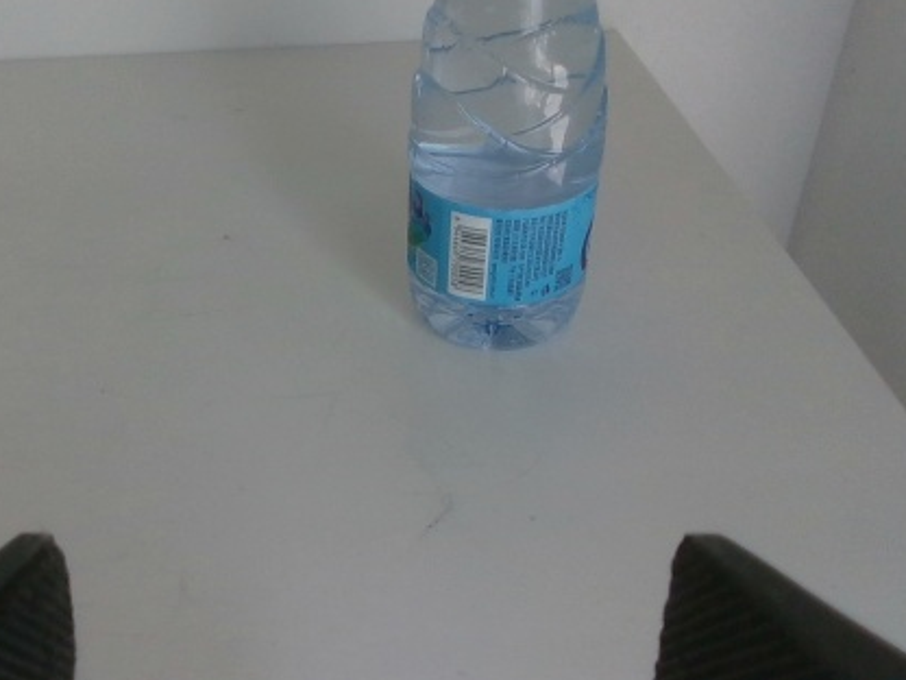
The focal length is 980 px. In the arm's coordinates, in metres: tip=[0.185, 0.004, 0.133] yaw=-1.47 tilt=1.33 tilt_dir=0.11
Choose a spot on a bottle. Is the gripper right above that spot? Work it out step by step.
Bottle: pixel (508, 101)
Where the gripper would land: below the image
Offset right in the image ~ 0.052 m
Offset up in the image ~ 0.217 m
Image right, in the arm's axes = (cos(yaw), sin(yaw)) = (cos(-1.47), sin(-1.47)) = (0.101, -0.995)
Image up, in the arm's axes = (-sin(yaw), cos(yaw)) = (0.995, 0.101)
Move = offset right * image right + offset up * image up = 0.052 * (0.101, -0.995) + 0.217 * (0.995, 0.101) = (0.221, -0.030) m
Target = tip + move = (0.185, 0.004) + (0.221, -0.030) = (0.406, -0.026) m
Length of the move = sqrt(0.221**2 + (-0.030)**2) = 0.223 m
Lined up (within 0.02 m)? 0.223 >= 0.02, so no
